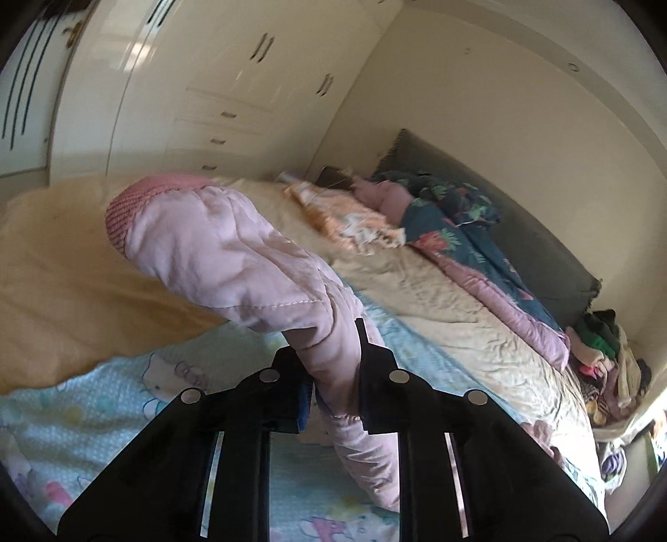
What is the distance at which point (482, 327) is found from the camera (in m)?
0.827

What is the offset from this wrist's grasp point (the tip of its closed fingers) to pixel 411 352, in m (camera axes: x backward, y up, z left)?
(-0.370, -0.148, -0.164)

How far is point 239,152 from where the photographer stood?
5.835 feet

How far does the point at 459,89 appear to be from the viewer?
167.0 cm

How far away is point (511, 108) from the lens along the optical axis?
148.8cm

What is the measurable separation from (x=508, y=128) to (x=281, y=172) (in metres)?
2.120

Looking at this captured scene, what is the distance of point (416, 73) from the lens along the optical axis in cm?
181.6

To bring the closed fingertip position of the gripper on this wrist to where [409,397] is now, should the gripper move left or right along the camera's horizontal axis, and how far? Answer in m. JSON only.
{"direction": "right", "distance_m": 0.022}

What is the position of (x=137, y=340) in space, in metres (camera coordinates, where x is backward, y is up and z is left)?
(-0.240, -0.092, 0.242)

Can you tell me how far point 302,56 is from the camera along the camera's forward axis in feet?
4.921

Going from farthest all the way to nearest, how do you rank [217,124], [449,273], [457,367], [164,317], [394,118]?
[394,118] > [217,124] > [449,273] > [457,367] > [164,317]

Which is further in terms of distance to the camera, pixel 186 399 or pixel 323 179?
pixel 323 179

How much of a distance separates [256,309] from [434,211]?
4.463ft

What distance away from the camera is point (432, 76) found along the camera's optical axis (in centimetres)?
175.7

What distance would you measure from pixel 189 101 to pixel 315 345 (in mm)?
1760

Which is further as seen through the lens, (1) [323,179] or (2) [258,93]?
(1) [323,179]

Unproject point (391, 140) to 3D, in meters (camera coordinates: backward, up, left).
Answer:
(-2.087, 1.127, -0.521)

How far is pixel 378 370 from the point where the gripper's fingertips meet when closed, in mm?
52

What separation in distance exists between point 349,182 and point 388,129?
799mm

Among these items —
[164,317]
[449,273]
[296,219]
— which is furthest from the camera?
[449,273]

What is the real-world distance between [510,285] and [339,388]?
4.541 ft

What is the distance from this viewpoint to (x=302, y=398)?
71 millimetres

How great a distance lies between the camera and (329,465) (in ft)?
0.760

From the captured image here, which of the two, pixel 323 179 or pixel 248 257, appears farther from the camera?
pixel 323 179

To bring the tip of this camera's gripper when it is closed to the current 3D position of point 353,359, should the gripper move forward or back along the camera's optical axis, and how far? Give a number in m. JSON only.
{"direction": "back", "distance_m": 0.051}

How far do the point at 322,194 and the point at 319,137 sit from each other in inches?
66.30

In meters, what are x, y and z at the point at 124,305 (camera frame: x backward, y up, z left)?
(-0.262, -0.055, 0.285)
